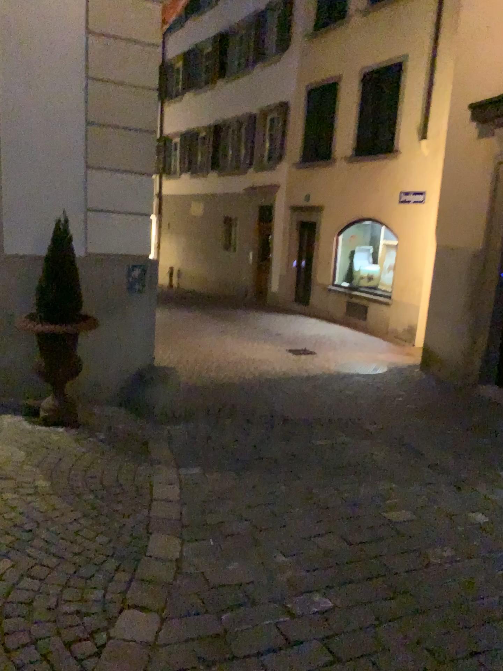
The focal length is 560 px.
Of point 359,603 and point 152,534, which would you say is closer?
point 359,603

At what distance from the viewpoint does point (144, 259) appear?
455 centimetres

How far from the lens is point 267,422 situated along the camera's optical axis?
4645mm

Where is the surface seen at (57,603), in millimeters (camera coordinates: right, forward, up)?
(-711, 2049, -1012)

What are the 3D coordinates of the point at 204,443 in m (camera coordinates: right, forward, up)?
(-0.33, 4.01, -0.83)

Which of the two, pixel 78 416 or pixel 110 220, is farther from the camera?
pixel 110 220

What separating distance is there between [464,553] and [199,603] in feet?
4.36

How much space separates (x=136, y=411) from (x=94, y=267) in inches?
47.0

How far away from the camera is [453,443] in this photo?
14.2ft

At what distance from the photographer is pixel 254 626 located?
2082 mm

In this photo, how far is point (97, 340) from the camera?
14.8 feet

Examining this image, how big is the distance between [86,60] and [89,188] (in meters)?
0.91

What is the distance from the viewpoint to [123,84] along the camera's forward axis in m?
4.18

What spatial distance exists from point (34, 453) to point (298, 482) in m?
1.59

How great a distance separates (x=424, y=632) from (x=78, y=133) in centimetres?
382

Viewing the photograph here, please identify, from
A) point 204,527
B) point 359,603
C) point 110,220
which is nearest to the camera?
point 359,603

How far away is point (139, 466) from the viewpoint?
11.2ft

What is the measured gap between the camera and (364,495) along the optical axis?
10.8 feet

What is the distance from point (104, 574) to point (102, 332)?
2498 mm

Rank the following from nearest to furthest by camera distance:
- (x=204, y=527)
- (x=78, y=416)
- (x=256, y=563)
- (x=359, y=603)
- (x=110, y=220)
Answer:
(x=359, y=603) → (x=256, y=563) → (x=204, y=527) → (x=78, y=416) → (x=110, y=220)

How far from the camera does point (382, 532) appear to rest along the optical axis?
112 inches

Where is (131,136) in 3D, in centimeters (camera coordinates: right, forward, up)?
(-92, 428, 148)
